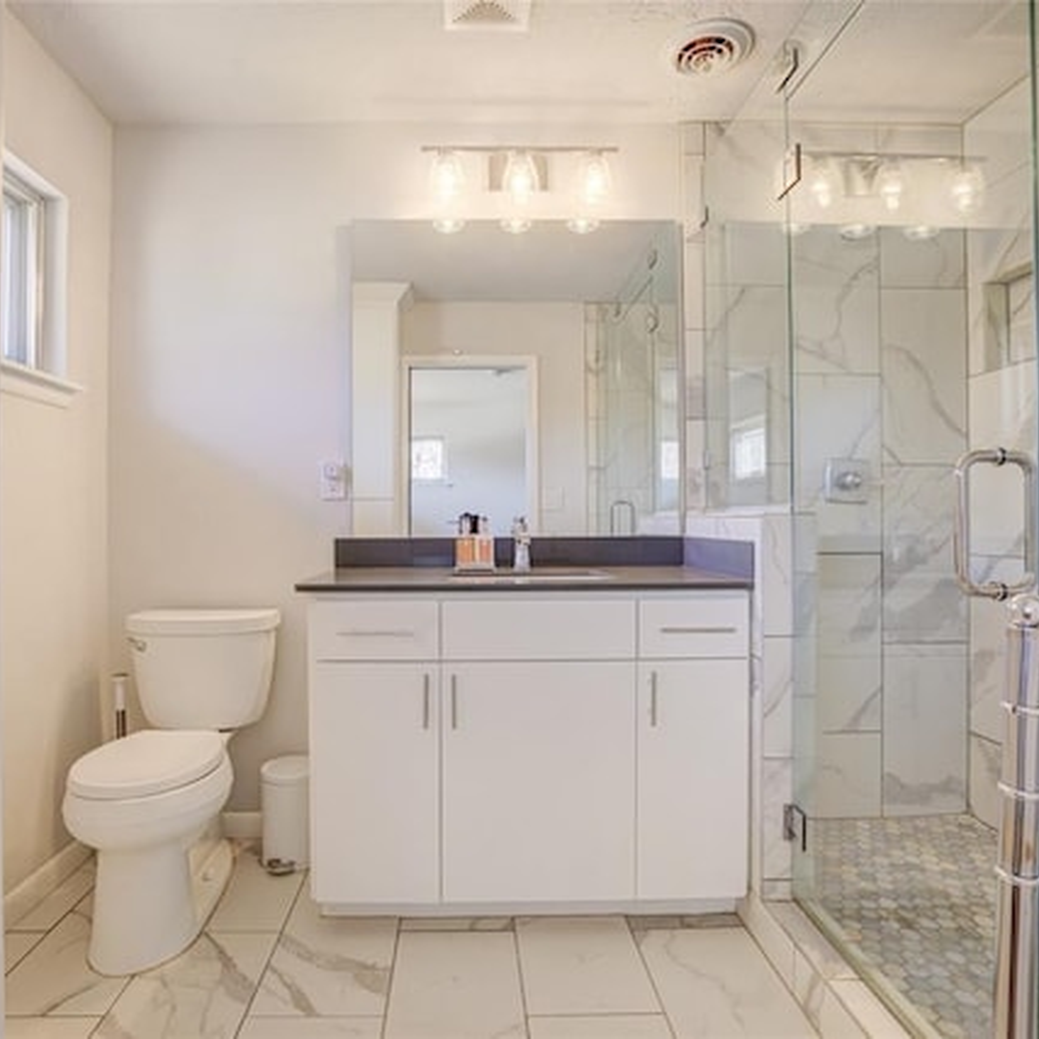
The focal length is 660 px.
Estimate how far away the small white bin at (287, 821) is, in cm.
195.7
